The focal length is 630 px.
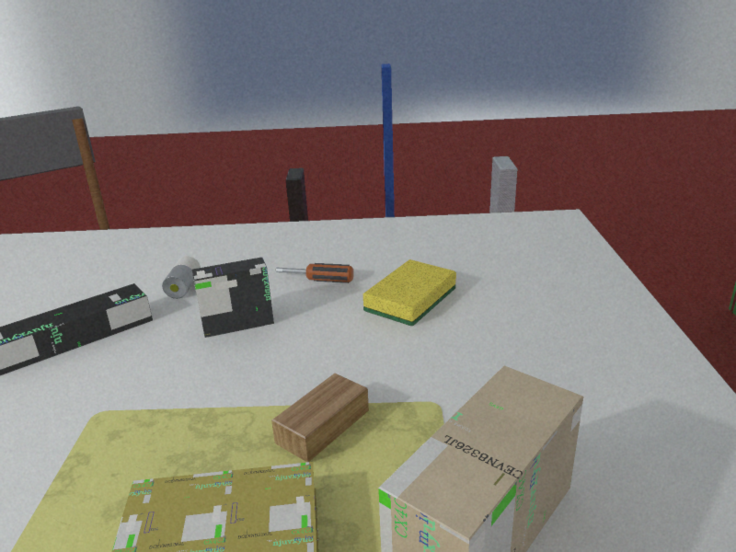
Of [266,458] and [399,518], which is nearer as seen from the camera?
[399,518]

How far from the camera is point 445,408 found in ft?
2.013

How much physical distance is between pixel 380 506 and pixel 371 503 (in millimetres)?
109

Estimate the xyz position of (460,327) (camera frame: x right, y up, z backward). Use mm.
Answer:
(109, -60, -743)

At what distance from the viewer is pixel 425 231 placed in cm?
99.3

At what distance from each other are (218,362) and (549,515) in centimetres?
38.0

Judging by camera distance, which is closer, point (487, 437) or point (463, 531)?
point (463, 531)

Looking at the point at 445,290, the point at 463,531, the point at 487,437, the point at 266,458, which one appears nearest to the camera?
the point at 463,531

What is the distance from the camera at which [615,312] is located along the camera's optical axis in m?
0.758

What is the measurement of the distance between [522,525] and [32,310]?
0.673m

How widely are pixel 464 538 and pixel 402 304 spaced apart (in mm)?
396

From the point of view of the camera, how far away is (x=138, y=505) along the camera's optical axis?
48.1 centimetres

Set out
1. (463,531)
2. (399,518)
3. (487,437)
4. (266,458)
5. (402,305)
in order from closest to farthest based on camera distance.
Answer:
(463,531)
(399,518)
(487,437)
(266,458)
(402,305)

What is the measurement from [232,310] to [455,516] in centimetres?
43.0

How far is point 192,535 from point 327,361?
26.9cm

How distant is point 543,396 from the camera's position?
475mm

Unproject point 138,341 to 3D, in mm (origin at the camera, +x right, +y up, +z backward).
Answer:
(-269, -77, -742)

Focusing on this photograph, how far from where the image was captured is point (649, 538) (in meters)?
0.473

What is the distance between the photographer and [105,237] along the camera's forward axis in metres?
1.021

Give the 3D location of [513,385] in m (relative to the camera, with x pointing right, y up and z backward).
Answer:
(0.112, -0.085, -0.487)

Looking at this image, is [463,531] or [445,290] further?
[445,290]

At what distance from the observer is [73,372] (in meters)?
0.693

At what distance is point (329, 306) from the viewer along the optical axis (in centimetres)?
79.7
